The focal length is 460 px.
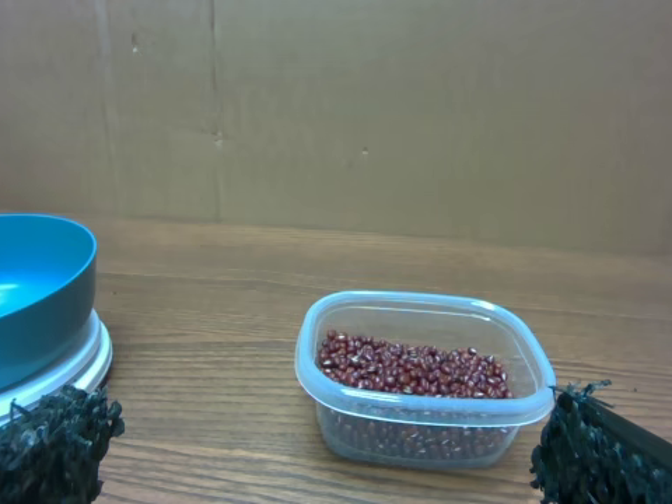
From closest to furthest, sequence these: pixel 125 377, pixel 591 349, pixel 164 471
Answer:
1. pixel 164 471
2. pixel 125 377
3. pixel 591 349

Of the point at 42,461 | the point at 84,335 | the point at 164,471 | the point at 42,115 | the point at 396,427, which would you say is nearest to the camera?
the point at 42,461

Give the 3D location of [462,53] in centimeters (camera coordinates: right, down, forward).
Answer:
(14.8, -23.1, 52.8)

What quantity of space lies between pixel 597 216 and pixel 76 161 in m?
0.704

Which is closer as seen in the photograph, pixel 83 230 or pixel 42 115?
pixel 83 230

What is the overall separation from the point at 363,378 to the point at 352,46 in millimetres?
397

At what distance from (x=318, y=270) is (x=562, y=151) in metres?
0.342

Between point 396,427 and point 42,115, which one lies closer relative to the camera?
point 396,427

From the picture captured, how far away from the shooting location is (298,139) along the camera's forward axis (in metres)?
0.581

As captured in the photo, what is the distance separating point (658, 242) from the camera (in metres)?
0.620

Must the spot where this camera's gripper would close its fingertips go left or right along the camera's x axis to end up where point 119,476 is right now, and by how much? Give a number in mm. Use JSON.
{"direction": "left", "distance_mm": 131}

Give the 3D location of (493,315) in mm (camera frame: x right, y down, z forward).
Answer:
(115, 47, 335)

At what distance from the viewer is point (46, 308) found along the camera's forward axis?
0.269 m

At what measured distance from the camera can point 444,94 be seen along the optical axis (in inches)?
21.63

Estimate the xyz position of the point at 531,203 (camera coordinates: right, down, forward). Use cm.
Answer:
(25.9, -6.4, 60.3)

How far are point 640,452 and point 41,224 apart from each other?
0.410 metres

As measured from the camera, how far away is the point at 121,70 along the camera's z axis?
0.554m

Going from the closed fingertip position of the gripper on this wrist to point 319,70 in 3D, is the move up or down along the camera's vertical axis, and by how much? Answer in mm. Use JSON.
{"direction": "up", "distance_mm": 252}

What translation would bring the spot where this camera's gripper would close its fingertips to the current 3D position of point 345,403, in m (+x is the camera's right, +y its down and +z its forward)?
(0.006, 0.049, 0.155)

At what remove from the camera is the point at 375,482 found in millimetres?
282

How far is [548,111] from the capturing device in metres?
0.552

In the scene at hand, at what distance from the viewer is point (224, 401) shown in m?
0.334

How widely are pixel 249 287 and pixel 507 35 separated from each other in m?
0.407

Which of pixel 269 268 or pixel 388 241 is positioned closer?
pixel 269 268

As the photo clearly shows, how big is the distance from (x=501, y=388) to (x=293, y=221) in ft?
1.274

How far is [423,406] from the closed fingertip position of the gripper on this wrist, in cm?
16.5

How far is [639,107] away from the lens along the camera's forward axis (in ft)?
1.789
